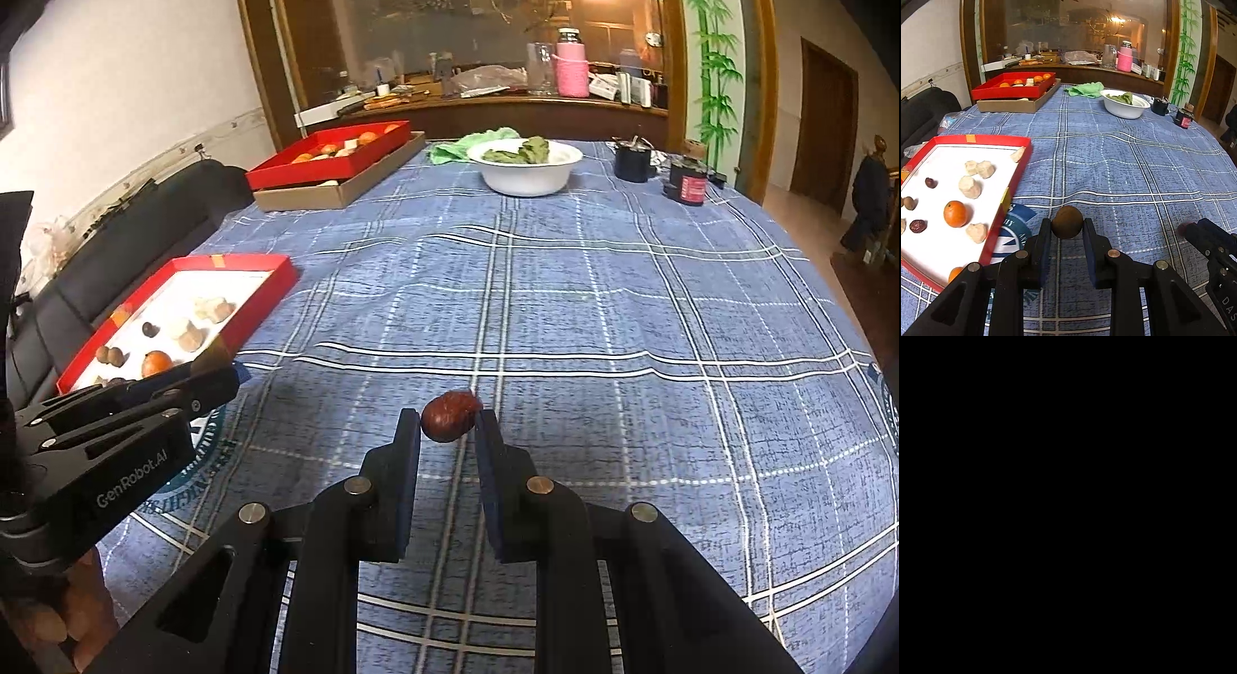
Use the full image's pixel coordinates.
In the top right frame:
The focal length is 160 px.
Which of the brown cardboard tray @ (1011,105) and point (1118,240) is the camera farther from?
the brown cardboard tray @ (1011,105)
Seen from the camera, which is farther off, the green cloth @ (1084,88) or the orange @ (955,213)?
the green cloth
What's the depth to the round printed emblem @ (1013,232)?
169 mm
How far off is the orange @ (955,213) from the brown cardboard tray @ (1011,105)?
353 mm
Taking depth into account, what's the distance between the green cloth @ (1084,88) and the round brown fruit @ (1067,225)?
560 mm
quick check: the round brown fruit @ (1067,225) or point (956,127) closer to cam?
the round brown fruit @ (1067,225)
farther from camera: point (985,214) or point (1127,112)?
point (1127,112)
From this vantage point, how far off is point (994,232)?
153 mm
